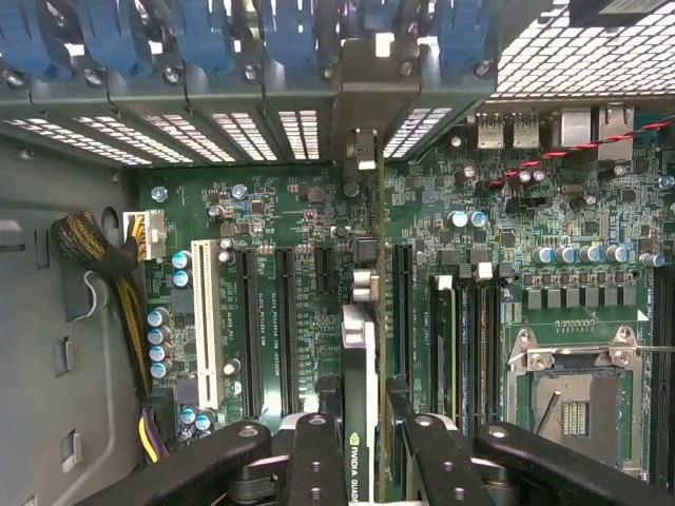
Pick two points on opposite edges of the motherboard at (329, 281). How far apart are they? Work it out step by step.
Physical span: about 27.4 cm
Endpoints: (146, 267), (652, 307)
Apparent span = sqrt((652 - 146)^2 + (307 - 267)^2) = 508 px
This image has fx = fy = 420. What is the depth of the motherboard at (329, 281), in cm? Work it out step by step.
Depth = focal length * physical span / apparent span = 420 * 27.4 / 508 = 22.7 cm
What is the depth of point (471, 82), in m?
0.109
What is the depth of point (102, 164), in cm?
18.9
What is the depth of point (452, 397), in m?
0.214
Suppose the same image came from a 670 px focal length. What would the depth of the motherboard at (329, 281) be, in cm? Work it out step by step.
Depth = focal length * physical span / apparent span = 670 * 27.4 / 508 = 36.1 cm
